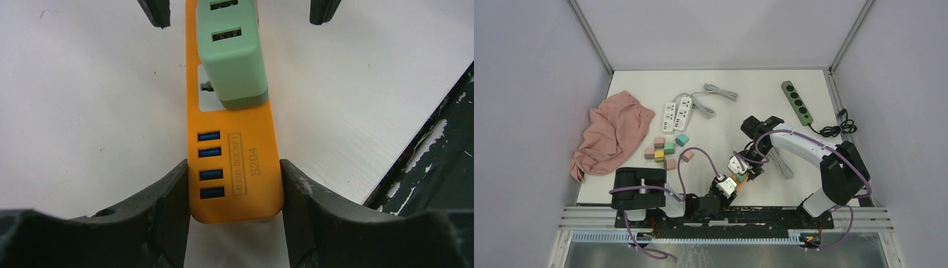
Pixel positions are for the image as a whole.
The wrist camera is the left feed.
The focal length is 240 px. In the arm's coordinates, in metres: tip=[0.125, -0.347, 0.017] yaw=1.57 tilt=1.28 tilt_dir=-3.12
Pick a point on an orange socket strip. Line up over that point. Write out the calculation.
Orange socket strip: at (262, 140)
Going straight down, the gripper lands at: (237, 164)
Error right in the image: about 0.015 m
Error up in the image: about 0.006 m
Image right, in the arm's axes = (cos(yaw), sin(yaw)) = (cos(1.57), sin(1.57)) = (0.001, 1.000)
Image up, in the arm's axes = (-sin(yaw), cos(yaw)) = (-1.000, 0.001)
Move = error right * image right + error up * image up = 0.015 * (0.001, 1.000) + 0.006 * (-1.000, 0.001) = (-0.006, 0.015) m
Target = tip + move = (0.125, -0.347) + (-0.006, 0.015) = (0.119, -0.332) m
Length of the move = sqrt((-0.006)^2 + 0.015^2) = 0.016 m
Lined up before moving (within 0.02 m)? 0.016 < 0.02, so yes
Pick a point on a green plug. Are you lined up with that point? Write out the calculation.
Green plug: at (231, 62)
Going straight down, the gripper lands at: (237, 164)
Error right in the image: about 0.003 m
Error up in the image: about 0.024 m
Image right, in the arm's axes = (cos(yaw), sin(yaw)) = (cos(1.57), sin(1.57)) = (0.001, 1.000)
Image up, in the arm's axes = (-sin(yaw), cos(yaw)) = (-1.000, 0.001)
Move = error right * image right + error up * image up = 0.003 * (0.001, 1.000) + 0.024 * (-1.000, 0.001) = (-0.024, 0.003) m
Target = tip + move = (0.125, -0.347) + (-0.024, 0.003) = (0.101, -0.344) m
Length of the move = sqrt((-0.024)^2 + 0.003^2) = 0.024 m
Lined up (within 0.02 m)? 0.024 >= 0.02, so no
